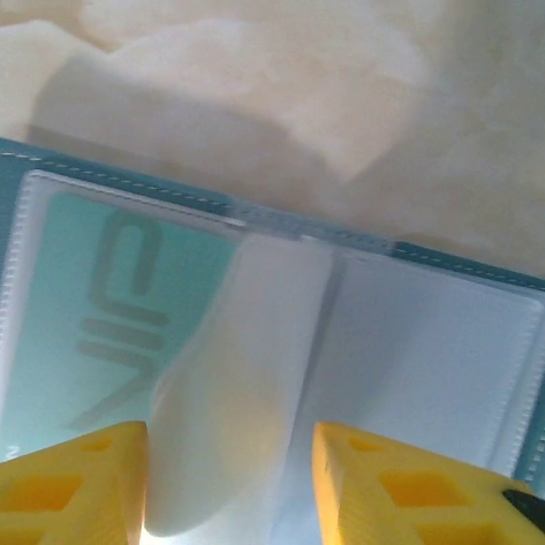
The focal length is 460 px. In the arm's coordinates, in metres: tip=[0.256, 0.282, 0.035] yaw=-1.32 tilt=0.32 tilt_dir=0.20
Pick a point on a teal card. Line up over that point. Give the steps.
Teal card: at (126, 285)
Going straight down, the gripper lands at: (230, 409)
Error right in the image ≈ -0.024 m
Error up in the image ≈ 0.030 m
Image right, in the arm's axes = (cos(yaw), sin(yaw)) = (cos(-1.32), sin(-1.32)) = (0.248, -0.969)
Image up, in the arm's axes = (-sin(yaw), cos(yaw)) = (0.969, 0.248)
Move = error right * image right + error up * image up = -0.024 * (0.248, -0.969) + 0.030 * (0.969, 0.248) = (0.023, 0.031) m
New position = tip + move = (0.256, 0.282) + (0.023, 0.031) = (0.279, 0.313) m
Distance to move = sqrt(0.023^2 + 0.031^2) = 0.039 m
Lined up to begin with (within 0.02 m)? 0.039 >= 0.02, so no
